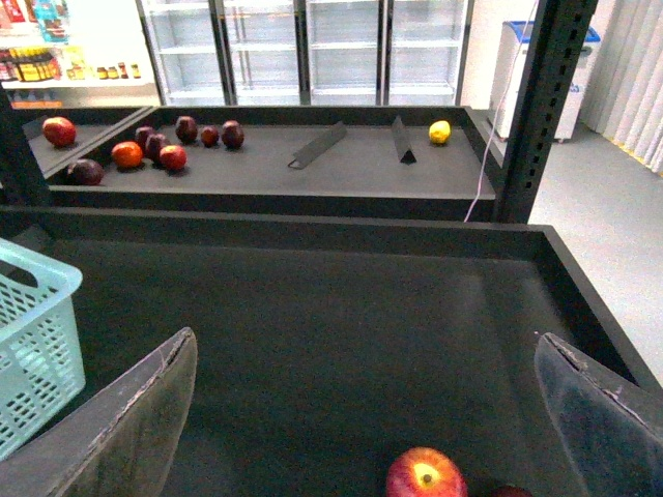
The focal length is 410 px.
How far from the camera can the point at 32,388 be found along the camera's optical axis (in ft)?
1.574

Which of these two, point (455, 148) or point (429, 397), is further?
point (455, 148)

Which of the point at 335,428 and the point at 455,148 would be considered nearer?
the point at 335,428

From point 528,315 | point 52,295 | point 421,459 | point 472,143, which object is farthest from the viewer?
point 472,143

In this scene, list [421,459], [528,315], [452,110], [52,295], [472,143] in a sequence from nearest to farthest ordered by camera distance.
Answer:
[421,459] < [52,295] < [528,315] < [472,143] < [452,110]

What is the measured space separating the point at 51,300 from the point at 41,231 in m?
0.569

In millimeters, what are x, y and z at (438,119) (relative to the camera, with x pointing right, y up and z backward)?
(404, 507, -1555)

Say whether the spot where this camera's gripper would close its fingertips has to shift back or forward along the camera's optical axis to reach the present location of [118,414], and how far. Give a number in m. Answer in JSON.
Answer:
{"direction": "back", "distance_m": 0.031}

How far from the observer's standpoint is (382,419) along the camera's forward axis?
526 mm

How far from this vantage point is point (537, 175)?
2.516 feet

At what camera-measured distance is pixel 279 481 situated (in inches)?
18.05

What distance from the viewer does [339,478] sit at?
459mm

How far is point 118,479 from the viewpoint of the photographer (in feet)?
0.227

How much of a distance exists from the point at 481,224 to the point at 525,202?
0.093 m

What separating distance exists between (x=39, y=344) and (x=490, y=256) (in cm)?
75.1

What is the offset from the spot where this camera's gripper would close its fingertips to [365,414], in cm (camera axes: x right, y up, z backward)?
(3.5, -18.6, -43.2)

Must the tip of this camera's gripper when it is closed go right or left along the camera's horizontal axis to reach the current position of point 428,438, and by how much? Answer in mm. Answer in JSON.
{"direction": "right", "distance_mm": 110}

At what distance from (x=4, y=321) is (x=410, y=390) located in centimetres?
59.1

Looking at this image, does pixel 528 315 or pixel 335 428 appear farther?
pixel 528 315

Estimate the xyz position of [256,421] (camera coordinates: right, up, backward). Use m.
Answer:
(-0.096, -0.215, -0.525)

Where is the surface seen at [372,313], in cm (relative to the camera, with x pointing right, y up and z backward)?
(6.9, -10.1, -69.9)

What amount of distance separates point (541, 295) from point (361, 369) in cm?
36.8

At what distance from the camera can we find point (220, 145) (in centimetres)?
143.0

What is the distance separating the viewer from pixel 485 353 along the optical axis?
2.025ft

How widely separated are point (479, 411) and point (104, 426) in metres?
0.548

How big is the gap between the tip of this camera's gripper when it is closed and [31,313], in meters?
0.480

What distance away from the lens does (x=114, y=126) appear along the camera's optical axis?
1423 millimetres
